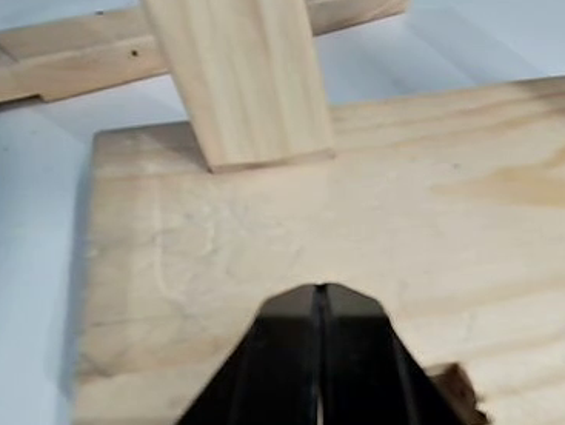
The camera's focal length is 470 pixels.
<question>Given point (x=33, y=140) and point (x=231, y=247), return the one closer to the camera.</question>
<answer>point (x=231, y=247)</answer>
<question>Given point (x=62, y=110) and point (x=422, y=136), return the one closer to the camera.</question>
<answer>point (x=422, y=136)</answer>
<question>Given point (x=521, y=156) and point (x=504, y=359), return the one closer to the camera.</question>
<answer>point (x=504, y=359)</answer>
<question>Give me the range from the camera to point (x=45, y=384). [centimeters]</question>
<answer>approximately 11.1 centimeters</answer>
